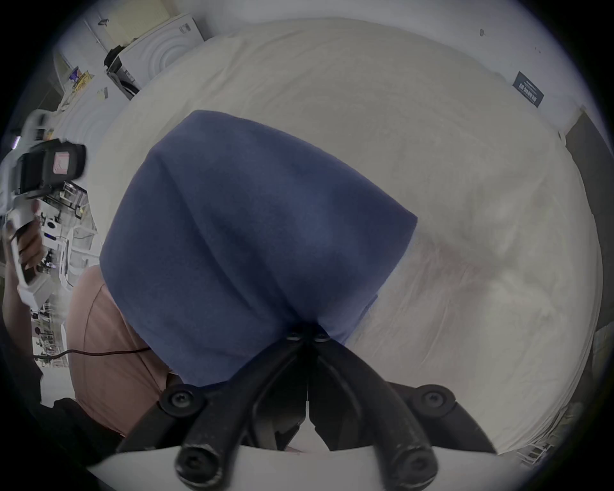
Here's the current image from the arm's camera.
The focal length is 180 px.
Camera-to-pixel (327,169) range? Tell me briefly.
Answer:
Looks like 12.1 centimeters.
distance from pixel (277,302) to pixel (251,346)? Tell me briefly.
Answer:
Around 3.6 centimeters, point to point.
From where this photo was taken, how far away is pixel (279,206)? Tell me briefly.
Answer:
I'd say 11.6 centimeters.
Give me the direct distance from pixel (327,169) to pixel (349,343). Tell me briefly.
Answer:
Somewhere around 12.1 centimeters.
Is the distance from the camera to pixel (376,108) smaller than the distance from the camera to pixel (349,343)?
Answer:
Nope.
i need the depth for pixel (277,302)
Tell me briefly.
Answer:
About 11.1 centimeters.
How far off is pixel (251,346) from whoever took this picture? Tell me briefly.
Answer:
Roughly 10.7 centimeters.
